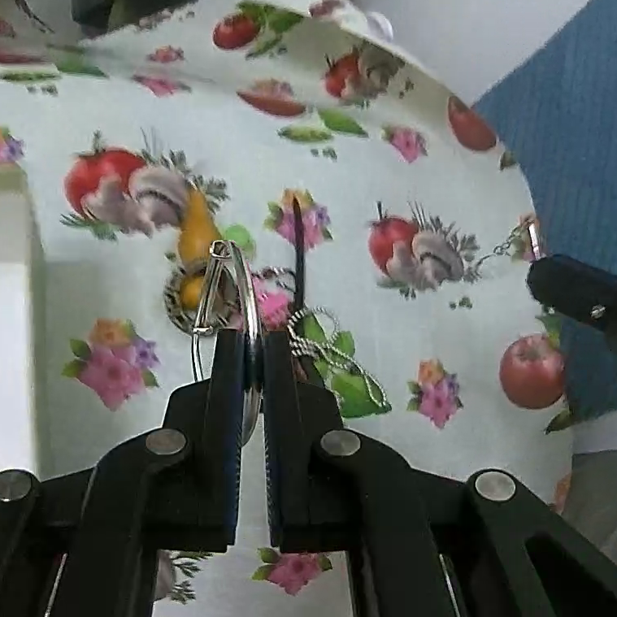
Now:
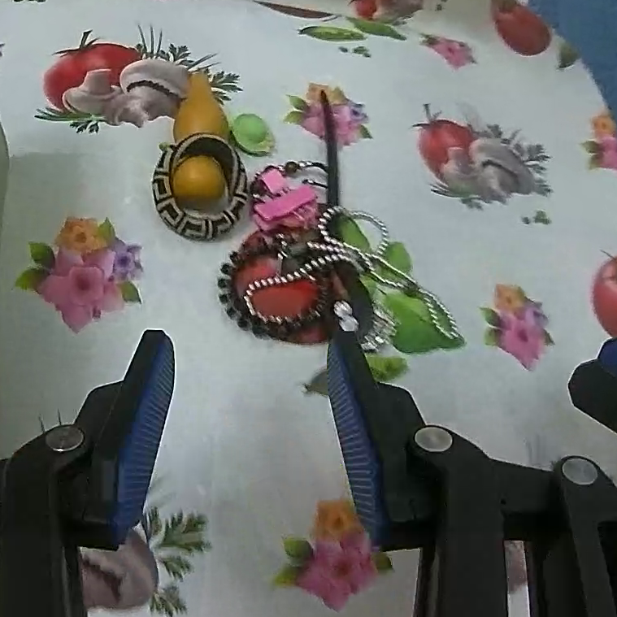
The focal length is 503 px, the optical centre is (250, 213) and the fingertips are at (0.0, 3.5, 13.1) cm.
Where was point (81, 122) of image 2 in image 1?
[101, 230]
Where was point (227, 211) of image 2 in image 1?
[221, 317]
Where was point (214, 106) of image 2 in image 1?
[211, 227]
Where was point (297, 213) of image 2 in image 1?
[272, 316]
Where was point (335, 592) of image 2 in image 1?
[293, 583]
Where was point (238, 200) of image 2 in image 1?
[230, 309]
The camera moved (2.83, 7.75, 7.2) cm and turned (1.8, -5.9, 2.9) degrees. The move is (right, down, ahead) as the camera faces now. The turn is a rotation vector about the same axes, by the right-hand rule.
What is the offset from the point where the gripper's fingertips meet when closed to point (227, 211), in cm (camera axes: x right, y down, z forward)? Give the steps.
In image 1: (221, 317)
Lens distortion: small
Without the rotation = (221, 317) rotated by (-1.8, 5.9, -2.9) degrees = (279, 334)
Parallax in y = 334 - 211 = 123 px
Pixels from centre = 334 - 213 = 121 px
Depth = (focal length · move down - pixels from centre · move ahead) / parallax = (503 · 7.75 - 121 · 7.2) / 123 = (3898.25 - 871.2) / 123 = 3027.05 / 123 = 24.6 cm
Right of the camera = (x - centre x) · depth / focal length = (227 - 250) · 24.6 / 503 = -1.1 cm
Down from the camera = (y - centre y) · depth / focal length = (211 - 213) · 24.6 / 503 = -0.1 cm
Offset = (right, down, depth) - fingertips = (-1.1, -0.1, 24.6) - (0.0, 3.5, 13.1) = (-1.1, -3.6, 11.5) cm
Between the fingers? no
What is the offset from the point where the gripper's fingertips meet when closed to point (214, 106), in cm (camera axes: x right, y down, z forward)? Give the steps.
In image 1: (211, 227)
Lens distortion: small
Without the rotation = (211, 227) rotated by (-1.8, 5.9, -2.9) degrees = (264, 243)
Parallax in y = 243 - 106 = 137 px
Pixels from centre = 243 - 213 = 30 px
Depth = (focal length · move down - pixels from centre · move ahead) / parallax = (503 · 7.75 - 30 · 7.2) / 137 = (3898.25 - 216) / 137 = 3682.25 / 137 = 26.9 cm
Right of the camera = (x - centre x) · depth / focal length = (214 - 250) · 26.9 / 503 = -1.9 cm
Down from the camera = (y - centre y) · depth / focal length = (106 - 213) · 26.9 / 503 = -5.7 cm
Offset = (right, down, depth) - fingertips = (-1.9, -5.7, 26.9) - (0.0, 3.5, 13.1) = (-1.9, -9.2, 13.8) cm
Between the fingers? no
